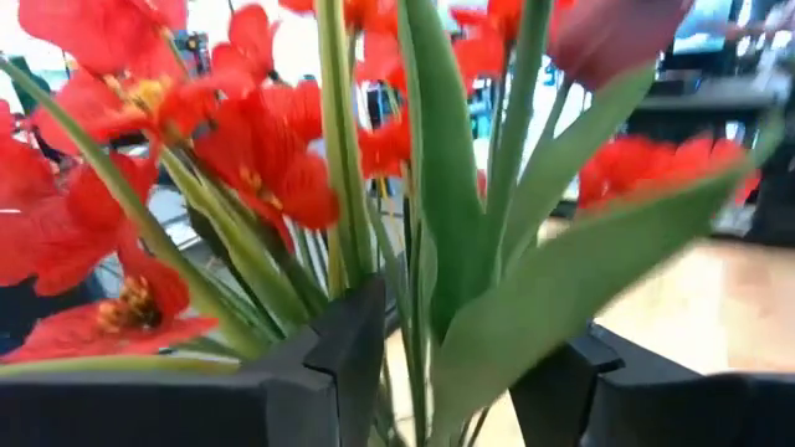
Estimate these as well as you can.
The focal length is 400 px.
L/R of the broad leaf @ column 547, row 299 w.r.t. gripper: right
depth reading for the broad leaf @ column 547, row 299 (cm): 7.5
